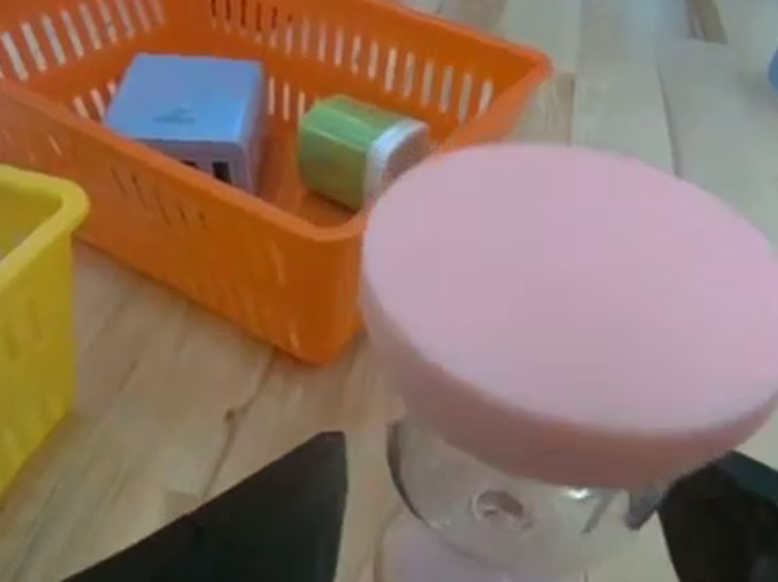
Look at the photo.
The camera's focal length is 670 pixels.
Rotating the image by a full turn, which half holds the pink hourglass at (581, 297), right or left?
right

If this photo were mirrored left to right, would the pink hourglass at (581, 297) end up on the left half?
yes

